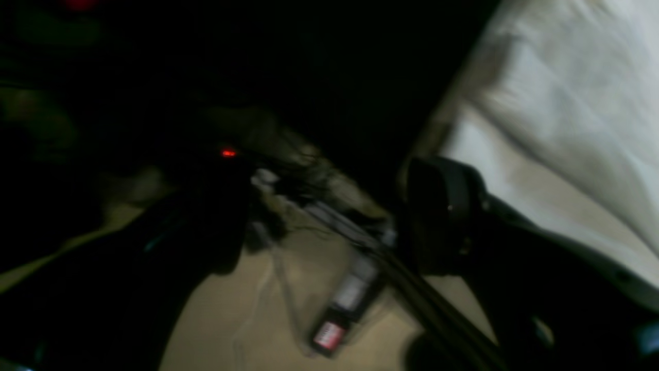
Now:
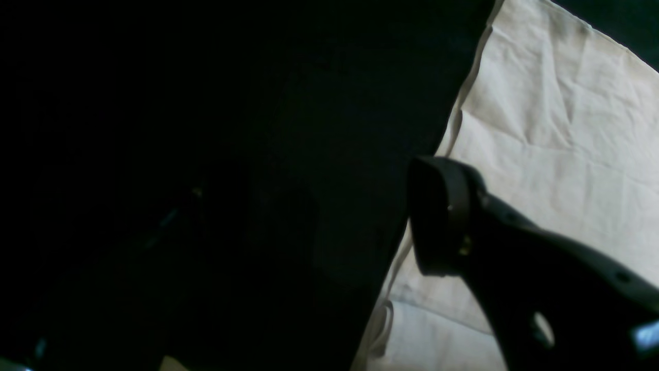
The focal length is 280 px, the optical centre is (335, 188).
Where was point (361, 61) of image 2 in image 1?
out of view
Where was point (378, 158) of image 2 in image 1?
out of view
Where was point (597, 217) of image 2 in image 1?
out of view
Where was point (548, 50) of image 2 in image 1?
out of view
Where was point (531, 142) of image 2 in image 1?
out of view
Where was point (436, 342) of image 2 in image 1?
[542, 119]
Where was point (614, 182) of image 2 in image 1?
out of view
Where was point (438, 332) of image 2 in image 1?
[548, 107]
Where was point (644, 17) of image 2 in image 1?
out of view
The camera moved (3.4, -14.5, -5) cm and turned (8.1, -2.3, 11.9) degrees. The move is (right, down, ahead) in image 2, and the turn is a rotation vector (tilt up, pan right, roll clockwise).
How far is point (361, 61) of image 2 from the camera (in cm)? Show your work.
Same point in image 1: out of view, so can't triangulate
Depth by eye ≈ 20.9 cm
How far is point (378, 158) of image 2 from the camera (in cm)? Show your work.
Same point in image 1: out of view, so can't triangulate
Depth by eye ≈ 20.5 cm
